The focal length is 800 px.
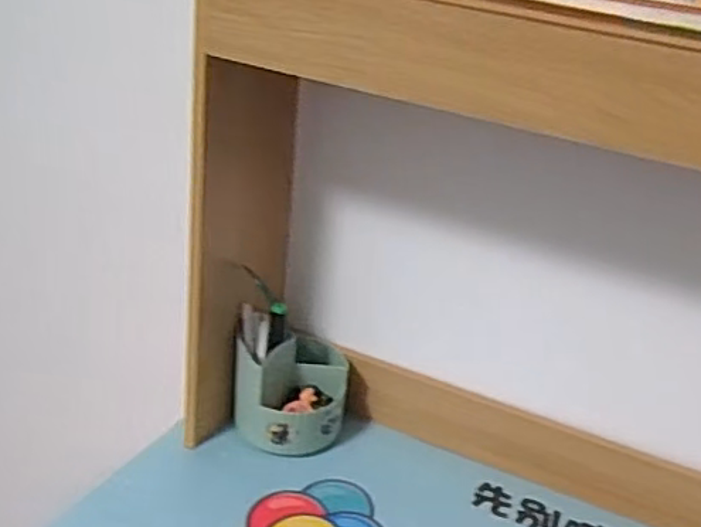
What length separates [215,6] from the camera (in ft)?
2.137

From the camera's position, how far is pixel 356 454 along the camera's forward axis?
2.848 feet

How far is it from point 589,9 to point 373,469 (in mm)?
518

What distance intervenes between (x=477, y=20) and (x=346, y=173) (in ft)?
1.020

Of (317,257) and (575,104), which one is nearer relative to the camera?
(575,104)

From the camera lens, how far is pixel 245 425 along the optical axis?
86.7cm

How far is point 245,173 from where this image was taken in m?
0.814

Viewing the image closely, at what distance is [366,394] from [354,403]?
0.016m

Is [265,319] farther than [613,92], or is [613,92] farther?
[265,319]

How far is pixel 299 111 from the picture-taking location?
2.724 ft

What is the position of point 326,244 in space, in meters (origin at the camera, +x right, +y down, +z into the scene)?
(-0.027, -0.021, 0.894)

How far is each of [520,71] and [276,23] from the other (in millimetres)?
199

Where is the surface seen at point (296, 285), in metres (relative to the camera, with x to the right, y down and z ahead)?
(-0.061, 0.025, 0.913)

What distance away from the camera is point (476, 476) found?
852mm

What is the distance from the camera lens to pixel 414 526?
769 millimetres

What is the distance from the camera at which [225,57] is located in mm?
666

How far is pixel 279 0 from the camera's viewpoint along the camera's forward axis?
24.73 inches

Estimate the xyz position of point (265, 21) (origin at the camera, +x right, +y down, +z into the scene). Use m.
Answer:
(-0.067, -0.190, 0.637)

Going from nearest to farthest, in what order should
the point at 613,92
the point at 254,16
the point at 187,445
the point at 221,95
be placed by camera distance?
the point at 613,92
the point at 254,16
the point at 221,95
the point at 187,445

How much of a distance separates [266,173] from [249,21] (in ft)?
0.716

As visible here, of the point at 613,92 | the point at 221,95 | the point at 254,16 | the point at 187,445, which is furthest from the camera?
the point at 187,445

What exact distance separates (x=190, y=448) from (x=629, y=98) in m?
0.564
